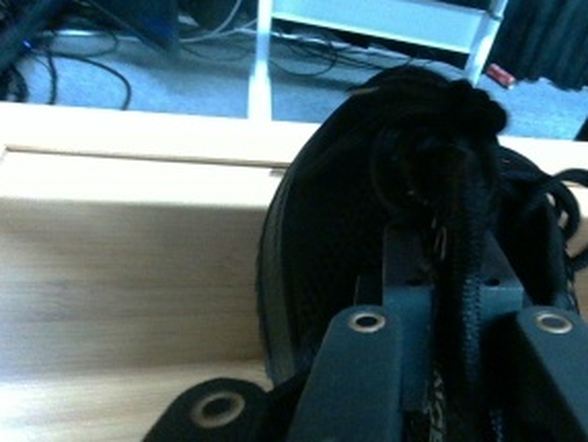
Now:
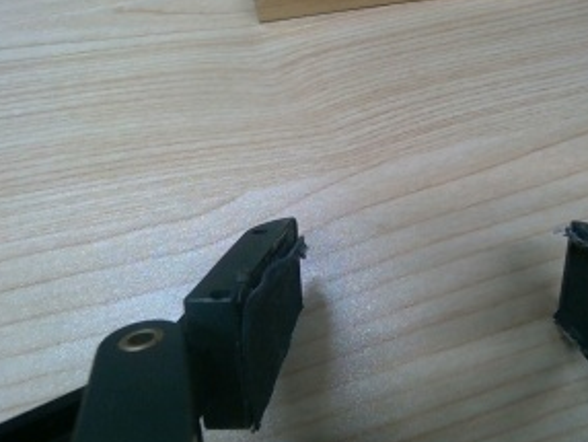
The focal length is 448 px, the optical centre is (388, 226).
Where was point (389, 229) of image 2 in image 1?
out of view
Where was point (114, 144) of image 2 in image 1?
out of view
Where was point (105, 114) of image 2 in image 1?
out of view
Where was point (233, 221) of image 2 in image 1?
out of view
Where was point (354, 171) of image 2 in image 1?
out of view
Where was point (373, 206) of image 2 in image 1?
out of view
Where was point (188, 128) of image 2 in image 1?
out of view
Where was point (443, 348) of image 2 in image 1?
out of view
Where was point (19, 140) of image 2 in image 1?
out of view
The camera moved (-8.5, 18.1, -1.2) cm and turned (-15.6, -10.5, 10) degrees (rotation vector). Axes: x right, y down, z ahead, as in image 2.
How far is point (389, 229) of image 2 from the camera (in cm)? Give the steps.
Same point in image 1: out of view, so can't triangulate
Estimated depth ~ 11.9 cm
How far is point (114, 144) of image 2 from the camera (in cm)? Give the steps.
Same point in image 1: out of view, so can't triangulate
Estimated depth ~ 13.2 cm
